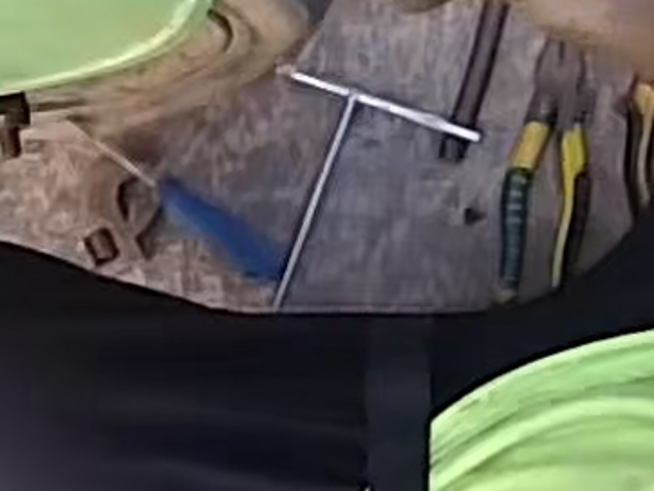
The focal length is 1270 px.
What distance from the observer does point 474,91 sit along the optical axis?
2.851 ft

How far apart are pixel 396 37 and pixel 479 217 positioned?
137mm

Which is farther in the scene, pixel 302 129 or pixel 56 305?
pixel 302 129

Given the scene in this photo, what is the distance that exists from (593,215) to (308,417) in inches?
13.01

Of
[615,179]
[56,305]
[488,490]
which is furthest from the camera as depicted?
[615,179]

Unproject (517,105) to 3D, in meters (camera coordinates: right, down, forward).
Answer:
(0.128, -0.094, 0.862)

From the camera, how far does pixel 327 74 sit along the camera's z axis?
2.909 ft

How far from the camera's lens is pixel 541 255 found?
853 millimetres

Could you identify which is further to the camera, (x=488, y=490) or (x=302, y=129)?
(x=302, y=129)

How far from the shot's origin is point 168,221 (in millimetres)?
900

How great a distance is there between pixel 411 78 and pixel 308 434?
35.7cm

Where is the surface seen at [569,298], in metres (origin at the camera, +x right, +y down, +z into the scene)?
(0.114, 0.025, 0.596)

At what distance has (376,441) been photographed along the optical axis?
576 millimetres

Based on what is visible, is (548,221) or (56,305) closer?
(56,305)

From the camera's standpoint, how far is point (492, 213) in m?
0.864

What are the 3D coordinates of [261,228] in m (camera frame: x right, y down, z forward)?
(-0.046, -0.012, 0.890)

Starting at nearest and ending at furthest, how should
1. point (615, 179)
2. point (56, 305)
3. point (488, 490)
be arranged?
point (488, 490) < point (56, 305) < point (615, 179)

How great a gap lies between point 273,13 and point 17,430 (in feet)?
0.870

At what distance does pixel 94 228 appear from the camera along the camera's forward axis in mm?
901

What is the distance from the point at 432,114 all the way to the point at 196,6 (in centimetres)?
31.0

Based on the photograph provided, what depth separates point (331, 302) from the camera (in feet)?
2.899

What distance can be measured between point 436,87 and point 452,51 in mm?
27

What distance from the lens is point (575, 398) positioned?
536 mm
